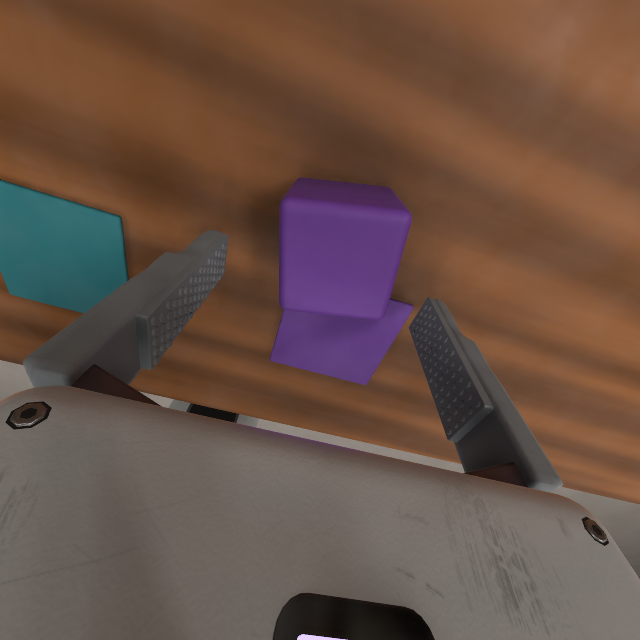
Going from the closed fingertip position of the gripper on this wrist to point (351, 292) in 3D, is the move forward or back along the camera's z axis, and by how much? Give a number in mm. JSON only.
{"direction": "back", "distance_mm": 26}

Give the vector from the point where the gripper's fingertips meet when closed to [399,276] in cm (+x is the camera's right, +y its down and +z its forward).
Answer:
(4.5, -0.8, 2.3)

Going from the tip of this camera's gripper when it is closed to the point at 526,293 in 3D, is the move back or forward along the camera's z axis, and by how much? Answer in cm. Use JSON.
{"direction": "forward", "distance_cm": 2.5}

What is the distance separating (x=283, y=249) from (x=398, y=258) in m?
0.05

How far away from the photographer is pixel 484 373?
0.336 feet

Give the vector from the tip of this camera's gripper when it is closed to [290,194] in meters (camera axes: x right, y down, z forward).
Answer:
(-0.015, -0.029, -0.042)

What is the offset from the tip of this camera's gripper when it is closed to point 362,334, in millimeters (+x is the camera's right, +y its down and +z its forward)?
(26, 28, 46)

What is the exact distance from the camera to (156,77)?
11.9 centimetres

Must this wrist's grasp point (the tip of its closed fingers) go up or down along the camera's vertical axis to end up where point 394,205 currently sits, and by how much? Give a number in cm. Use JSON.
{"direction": "up", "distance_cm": 2.5}

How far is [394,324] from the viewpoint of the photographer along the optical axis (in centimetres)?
18.5

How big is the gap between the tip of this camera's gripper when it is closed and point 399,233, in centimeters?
5.1

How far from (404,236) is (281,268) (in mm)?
50

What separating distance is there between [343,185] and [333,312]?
0.06 m

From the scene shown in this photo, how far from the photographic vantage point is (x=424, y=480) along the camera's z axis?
0.158 ft

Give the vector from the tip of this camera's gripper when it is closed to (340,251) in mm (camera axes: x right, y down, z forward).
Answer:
(5, -9, -37)

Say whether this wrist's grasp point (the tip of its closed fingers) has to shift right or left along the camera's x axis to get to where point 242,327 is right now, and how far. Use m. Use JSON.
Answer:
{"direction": "left", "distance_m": 0.059}

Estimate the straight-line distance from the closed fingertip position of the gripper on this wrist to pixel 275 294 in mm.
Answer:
47

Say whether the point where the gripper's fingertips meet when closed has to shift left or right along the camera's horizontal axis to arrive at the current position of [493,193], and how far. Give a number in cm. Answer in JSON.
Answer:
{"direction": "right", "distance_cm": 8.4}

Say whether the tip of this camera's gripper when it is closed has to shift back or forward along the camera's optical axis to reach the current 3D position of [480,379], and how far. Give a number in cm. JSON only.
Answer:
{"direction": "back", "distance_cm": 4.6}

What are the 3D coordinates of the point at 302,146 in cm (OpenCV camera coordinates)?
(-0.8, -8.2, 13.1)
